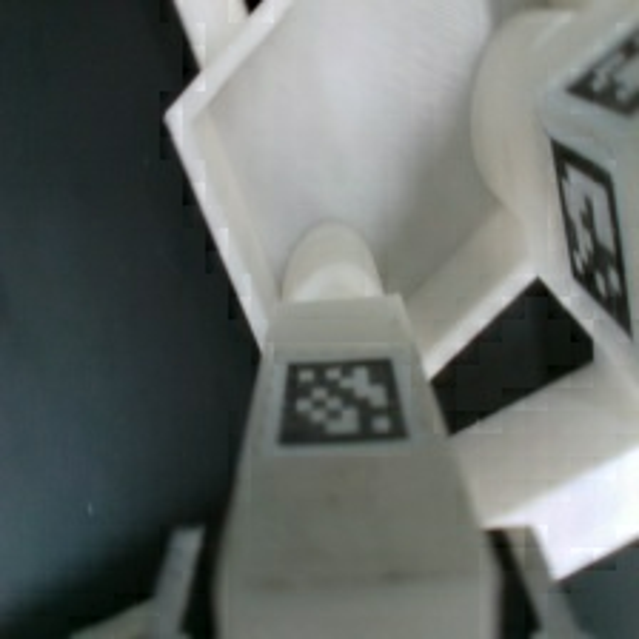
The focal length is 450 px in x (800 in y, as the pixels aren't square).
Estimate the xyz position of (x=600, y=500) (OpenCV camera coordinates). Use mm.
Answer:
(84, 32, 137)

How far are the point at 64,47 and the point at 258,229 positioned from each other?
6.2 centimetres

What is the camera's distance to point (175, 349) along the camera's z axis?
0.150m

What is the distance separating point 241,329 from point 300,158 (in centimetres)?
3.8

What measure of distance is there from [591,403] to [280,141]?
0.112 m

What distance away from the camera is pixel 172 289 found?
14.6cm

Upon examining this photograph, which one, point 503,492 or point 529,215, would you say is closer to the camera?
point 529,215

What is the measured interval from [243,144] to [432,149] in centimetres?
5.8

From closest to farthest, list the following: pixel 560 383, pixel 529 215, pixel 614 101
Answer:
1. pixel 614 101
2. pixel 529 215
3. pixel 560 383

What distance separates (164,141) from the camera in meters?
0.136

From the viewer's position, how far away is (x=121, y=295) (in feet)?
0.476

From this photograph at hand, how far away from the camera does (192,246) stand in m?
0.143

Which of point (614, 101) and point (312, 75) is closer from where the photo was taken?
point (614, 101)

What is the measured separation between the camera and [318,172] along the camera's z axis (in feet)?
0.457

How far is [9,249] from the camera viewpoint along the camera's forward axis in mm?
140

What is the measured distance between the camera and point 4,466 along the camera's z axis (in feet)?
0.508

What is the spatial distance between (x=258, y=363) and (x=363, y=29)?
0.069 meters

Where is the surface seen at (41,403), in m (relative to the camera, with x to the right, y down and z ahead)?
(-0.094, 0.017, 0.151)

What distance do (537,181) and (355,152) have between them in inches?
2.10

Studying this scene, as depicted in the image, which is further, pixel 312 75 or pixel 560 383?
pixel 560 383

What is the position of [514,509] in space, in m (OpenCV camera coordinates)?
(0.057, 0.033, 0.135)

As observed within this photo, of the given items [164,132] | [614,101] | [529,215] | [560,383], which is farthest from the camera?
[560,383]

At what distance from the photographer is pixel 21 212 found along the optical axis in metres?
0.138
